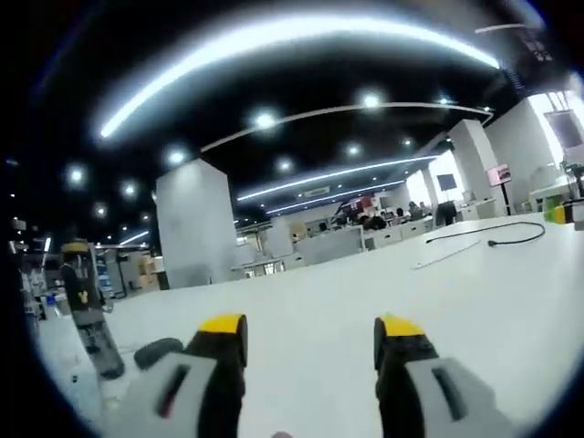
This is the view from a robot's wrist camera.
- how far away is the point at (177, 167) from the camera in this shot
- That's 246.1 centimeters.
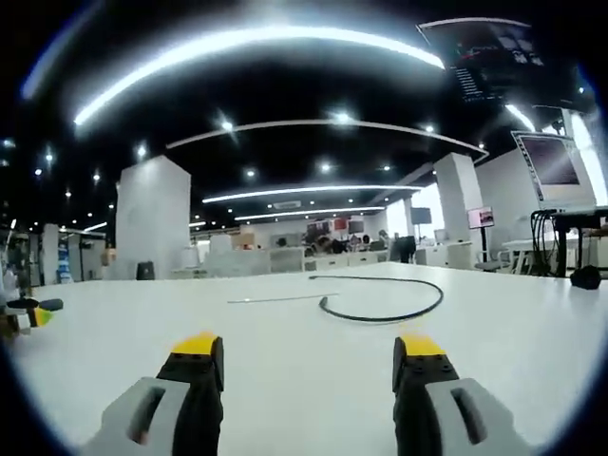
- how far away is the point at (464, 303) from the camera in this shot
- That's 26.3 centimeters.
